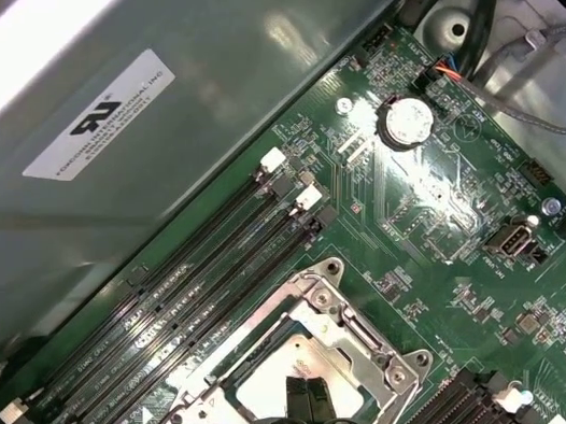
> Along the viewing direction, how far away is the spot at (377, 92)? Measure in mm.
187 mm
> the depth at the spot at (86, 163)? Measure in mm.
84 mm
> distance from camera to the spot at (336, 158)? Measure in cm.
18.5 cm
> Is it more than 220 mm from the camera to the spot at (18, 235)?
No
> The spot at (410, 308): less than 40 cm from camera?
Yes
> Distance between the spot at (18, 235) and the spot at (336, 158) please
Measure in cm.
12.8 cm
